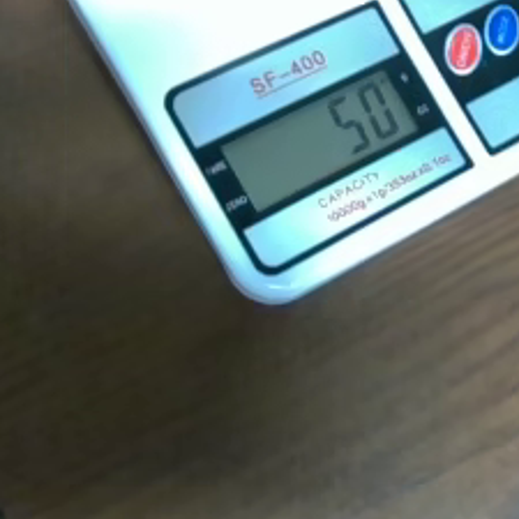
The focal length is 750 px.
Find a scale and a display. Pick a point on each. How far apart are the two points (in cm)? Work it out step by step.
Scale: at (367, 21), depth ≈ 21.0 cm
Display: at (356, 121), depth ≈ 20.4 cm
Gap in the image plane ≈ 2.9 cm
Depth gap = 21.0 - 20.4 = 0.6 cm
Total distance = sqrt(gap in the image plane^2 + depth gap^2) = sqrt(2.9^2 + 0.6^2) = 3.0 cm
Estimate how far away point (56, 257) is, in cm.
19.8
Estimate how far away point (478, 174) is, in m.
0.211
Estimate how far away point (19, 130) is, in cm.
20.5
